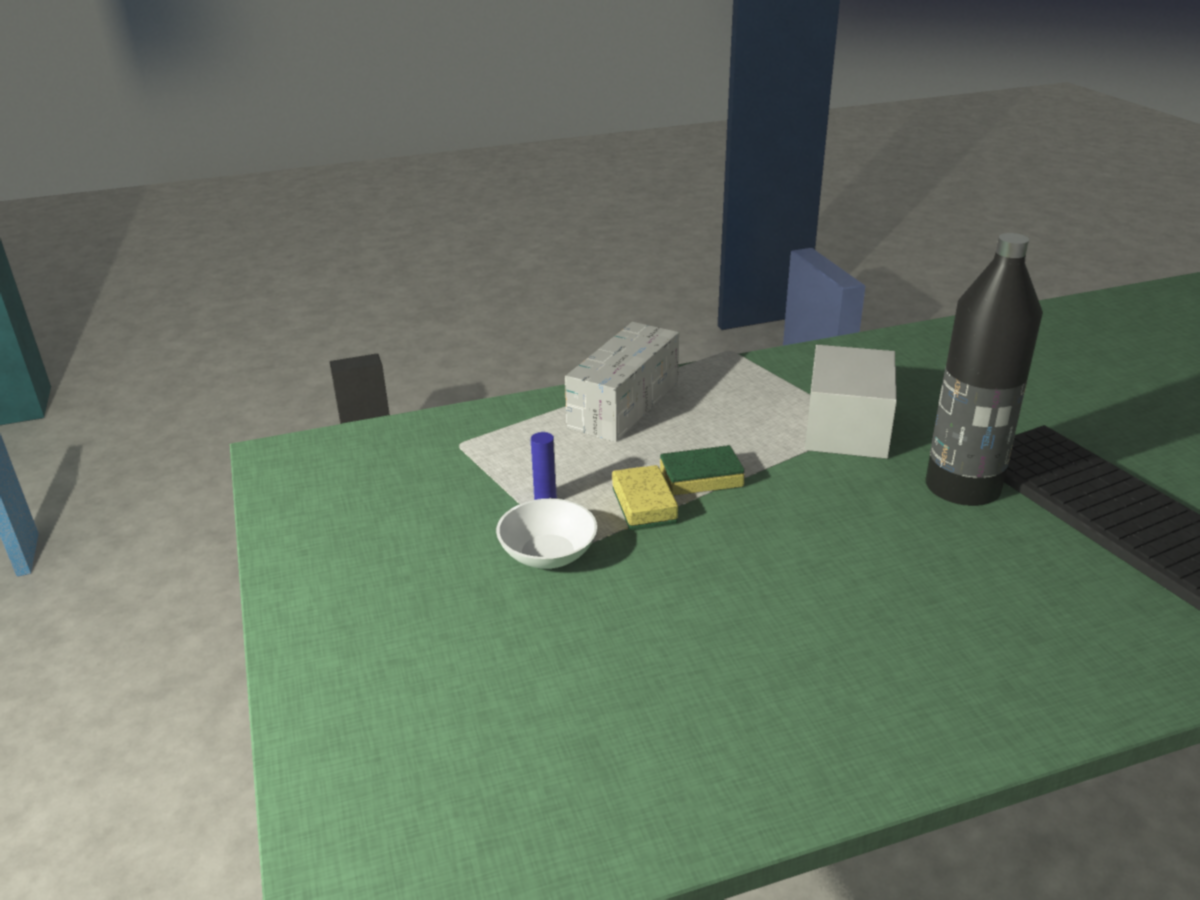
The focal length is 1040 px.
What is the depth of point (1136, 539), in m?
1.125
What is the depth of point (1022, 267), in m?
1.085
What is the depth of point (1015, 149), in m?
5.401
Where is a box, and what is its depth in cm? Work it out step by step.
Pixel: (851, 401)
Edge pixels: (810, 396), (894, 405)
Span in the image = √((894 - 810)² + (405 - 396)²) = 84 px
True span ≈ 10.1 cm
Distance = focal length · true span / span in the image = 1040 · 10.1 / 84 = 125.0 cm
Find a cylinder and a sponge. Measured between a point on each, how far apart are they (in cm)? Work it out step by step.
Cylinder: pixel (543, 465), depth ≈ 119.3 cm
Sponge: pixel (702, 470), depth ≈ 123.7 cm
Gap across the image ≈ 18.7 cm
Depth gap = 123.7 - 119.3 = 4.4 cm
Distance = √(gap across the image² + depth gap²) = √(18.7² + 4.4²) = 19.2 cm
